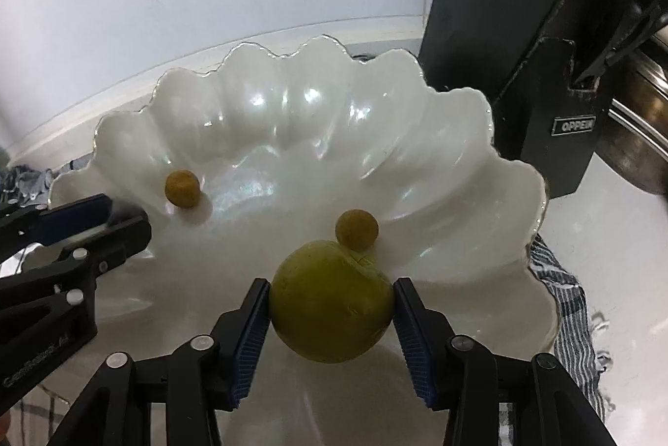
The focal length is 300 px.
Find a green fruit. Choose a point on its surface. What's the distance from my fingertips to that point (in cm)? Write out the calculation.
Where the fingertips would meet: at (334, 286), depth ≈ 12.9 cm
Green fruit: at (331, 300), depth ≈ 9.9 cm
Forward = object depth - fingertip depth = 9.9 - 12.9 = -3.0 cm
Right of the fingertips ≈ -0.1 cm
Down from the fingertips ≈ -0.4 cm
Distance = sqrt(forward^2 + right^2 + down^2) = sqrt((-3.0)^2 + (-0.1)^2 + (-0.4)^2) = 3.0 cm
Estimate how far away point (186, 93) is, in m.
0.21
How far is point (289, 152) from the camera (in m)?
0.22
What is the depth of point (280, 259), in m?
0.17
